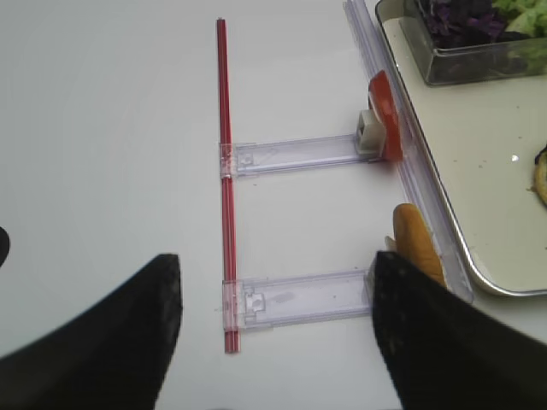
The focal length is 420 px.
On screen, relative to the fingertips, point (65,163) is higher.
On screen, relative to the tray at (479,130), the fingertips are lower.
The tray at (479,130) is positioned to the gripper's right.
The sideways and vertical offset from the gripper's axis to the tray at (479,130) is 19.9 centimetres to the right and 2.8 centimetres down.
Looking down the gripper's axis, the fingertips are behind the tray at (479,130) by 29.1 centimetres.
